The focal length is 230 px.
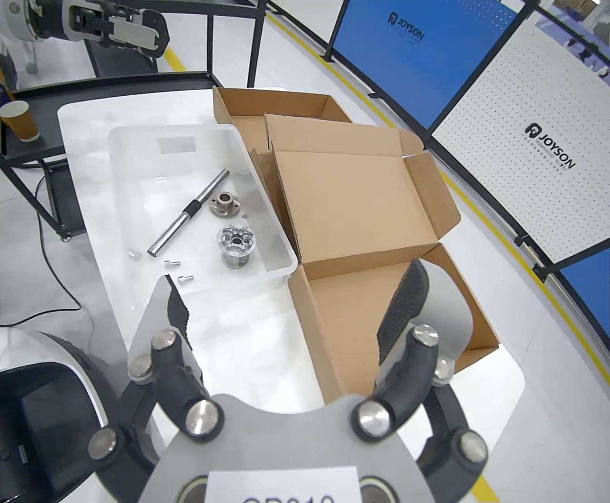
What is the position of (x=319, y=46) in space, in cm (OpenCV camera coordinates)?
(24.5, -229.3, 253.5)

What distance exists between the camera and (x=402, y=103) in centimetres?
200.6

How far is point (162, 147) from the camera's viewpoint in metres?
0.40

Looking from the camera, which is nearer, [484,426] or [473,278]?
[484,426]

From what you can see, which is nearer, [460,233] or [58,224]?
[58,224]

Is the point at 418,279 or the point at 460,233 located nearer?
the point at 418,279

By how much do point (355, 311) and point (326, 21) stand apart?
309.8 cm

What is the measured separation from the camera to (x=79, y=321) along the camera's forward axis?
2.642 ft

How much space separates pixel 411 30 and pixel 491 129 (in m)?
1.02

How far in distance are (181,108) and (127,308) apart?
1.604ft

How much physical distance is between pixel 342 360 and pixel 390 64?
8.257 feet

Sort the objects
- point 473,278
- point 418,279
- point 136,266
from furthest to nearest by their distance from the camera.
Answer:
point 473,278
point 136,266
point 418,279

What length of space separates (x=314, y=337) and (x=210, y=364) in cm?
13.9

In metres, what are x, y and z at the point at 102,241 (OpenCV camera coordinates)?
(-0.297, -0.004, 0.338)

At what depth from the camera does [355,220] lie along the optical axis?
391 mm

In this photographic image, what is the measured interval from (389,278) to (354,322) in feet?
0.40

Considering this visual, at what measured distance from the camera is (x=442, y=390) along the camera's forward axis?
0.07 meters

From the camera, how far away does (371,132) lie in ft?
1.50

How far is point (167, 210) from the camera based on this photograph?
399 millimetres

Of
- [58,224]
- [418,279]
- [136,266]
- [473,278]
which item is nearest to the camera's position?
[418,279]

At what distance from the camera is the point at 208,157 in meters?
0.45

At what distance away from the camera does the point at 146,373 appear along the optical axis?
75 millimetres

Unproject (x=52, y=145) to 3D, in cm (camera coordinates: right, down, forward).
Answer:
(-84.5, -34.3, 72.4)
